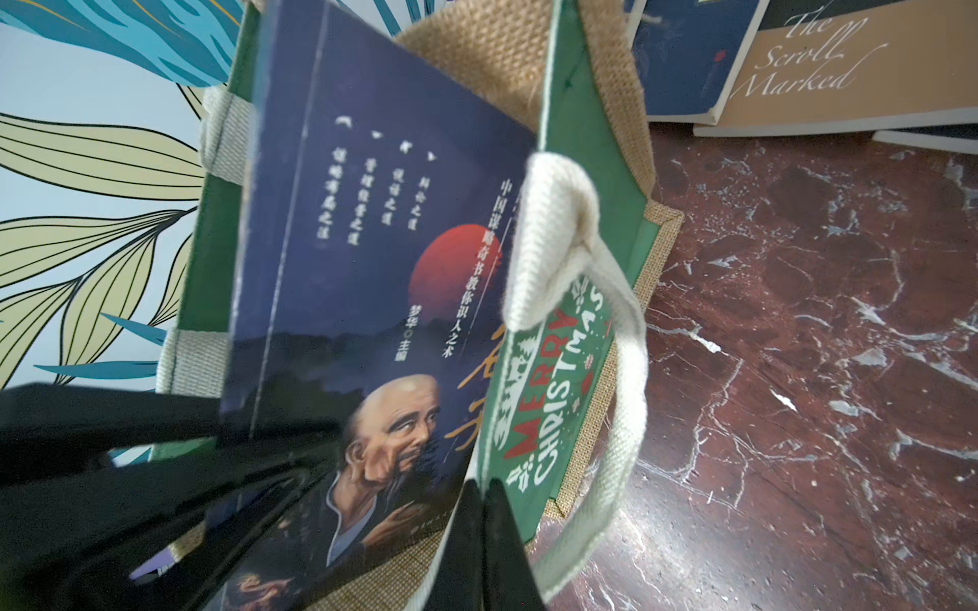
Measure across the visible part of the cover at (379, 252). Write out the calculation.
True span ≈ 20.6 cm
Opposite edges: (345, 581), (401, 49)
Span in pixels = √((401 - 345)² + (581 - 49)²) = 535 px
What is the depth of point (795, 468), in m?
0.220
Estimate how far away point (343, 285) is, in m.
0.103
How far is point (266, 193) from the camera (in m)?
0.082
